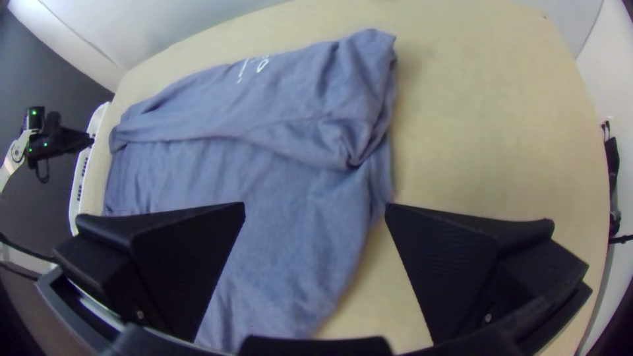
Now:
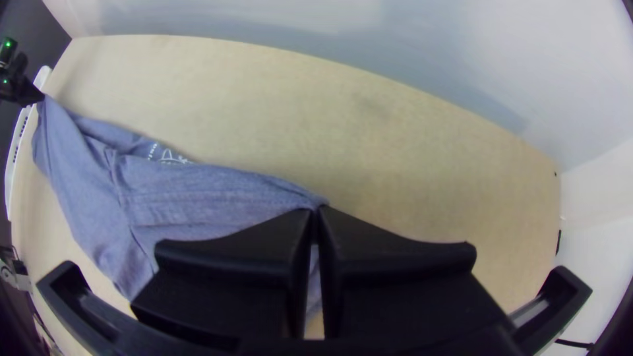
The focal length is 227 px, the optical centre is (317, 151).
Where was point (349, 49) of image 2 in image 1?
out of view
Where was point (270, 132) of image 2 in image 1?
[327, 27]
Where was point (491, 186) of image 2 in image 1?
[485, 20]
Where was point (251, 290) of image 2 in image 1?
on the gripper
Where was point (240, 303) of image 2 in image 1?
on the gripper
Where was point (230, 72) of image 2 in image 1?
[289, 15]
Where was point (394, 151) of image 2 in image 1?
[406, 14]
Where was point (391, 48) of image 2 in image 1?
out of view
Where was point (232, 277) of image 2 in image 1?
on the gripper
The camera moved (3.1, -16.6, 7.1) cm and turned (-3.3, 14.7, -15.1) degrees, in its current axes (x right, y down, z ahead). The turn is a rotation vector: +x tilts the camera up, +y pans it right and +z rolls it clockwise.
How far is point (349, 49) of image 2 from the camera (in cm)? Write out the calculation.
In image 1: out of view, so can't triangulate
Estimated depth ≈ 34.6 cm
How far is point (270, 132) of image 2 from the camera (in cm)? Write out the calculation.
In image 1: (327, 27)
Lens distortion: too large to triangulate
Estimated depth ≈ 19.5 cm
